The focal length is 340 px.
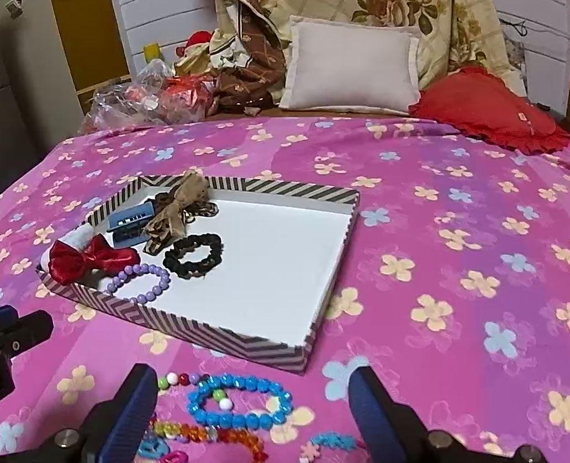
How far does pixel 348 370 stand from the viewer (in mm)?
237

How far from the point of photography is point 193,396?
0.211 metres

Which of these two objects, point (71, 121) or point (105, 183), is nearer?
point (105, 183)

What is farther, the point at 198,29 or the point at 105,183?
the point at 198,29

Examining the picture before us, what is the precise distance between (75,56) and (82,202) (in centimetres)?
115.5

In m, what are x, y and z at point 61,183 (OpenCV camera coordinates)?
(-0.496, -0.128, 0.637)

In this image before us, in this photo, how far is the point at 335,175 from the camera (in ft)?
1.650

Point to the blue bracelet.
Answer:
(239, 400)

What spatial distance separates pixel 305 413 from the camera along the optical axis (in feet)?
0.689

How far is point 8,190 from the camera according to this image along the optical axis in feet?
2.134

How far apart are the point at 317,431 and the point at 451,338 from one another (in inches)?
5.41

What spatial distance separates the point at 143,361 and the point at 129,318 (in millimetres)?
49

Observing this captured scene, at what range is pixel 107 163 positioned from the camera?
685 millimetres

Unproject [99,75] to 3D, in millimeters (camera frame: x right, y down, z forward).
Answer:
(-791, -735, 1235)

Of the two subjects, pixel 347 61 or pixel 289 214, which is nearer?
pixel 289 214

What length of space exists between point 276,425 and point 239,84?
3.117 ft

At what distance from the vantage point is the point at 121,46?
115.4 cm

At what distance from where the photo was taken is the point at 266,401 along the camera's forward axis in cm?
22.0
